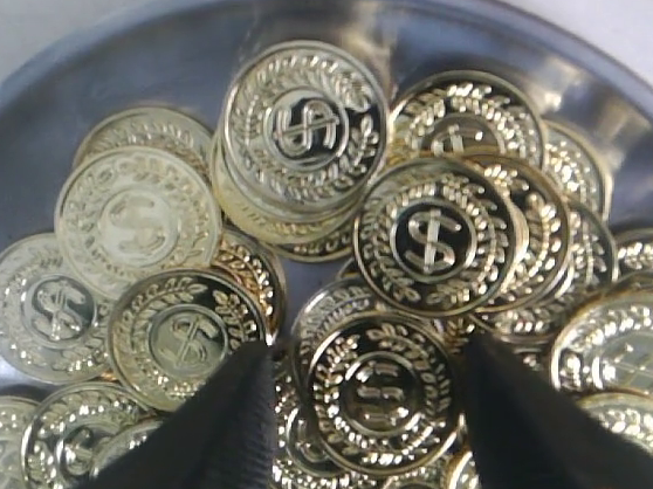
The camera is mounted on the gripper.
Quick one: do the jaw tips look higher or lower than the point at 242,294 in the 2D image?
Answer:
In the 2D image, the jaw tips appear lower than the point at 242,294.
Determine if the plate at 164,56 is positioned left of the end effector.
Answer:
Yes.
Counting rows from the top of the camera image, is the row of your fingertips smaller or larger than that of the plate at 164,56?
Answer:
The row number is larger for the fingertips.
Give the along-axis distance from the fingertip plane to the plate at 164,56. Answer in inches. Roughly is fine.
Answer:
Around 1 inch.
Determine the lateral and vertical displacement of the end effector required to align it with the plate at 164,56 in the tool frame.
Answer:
Shift 0.042 m to the left and 0.063 m up.
